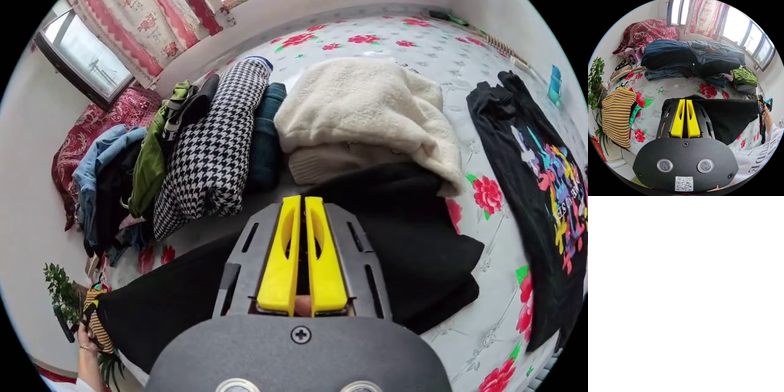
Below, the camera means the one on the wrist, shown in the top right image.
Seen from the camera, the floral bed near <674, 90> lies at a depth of 46 centimeters.
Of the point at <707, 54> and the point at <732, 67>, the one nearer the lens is the point at <707, 54>.
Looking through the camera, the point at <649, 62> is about 34 centimeters away.
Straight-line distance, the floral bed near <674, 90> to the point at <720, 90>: 46 centimeters.
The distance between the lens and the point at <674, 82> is 49 centimeters.
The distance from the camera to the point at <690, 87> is 49 centimeters.
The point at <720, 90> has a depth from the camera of 53 centimeters.
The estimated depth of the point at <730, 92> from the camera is 55 centimeters.
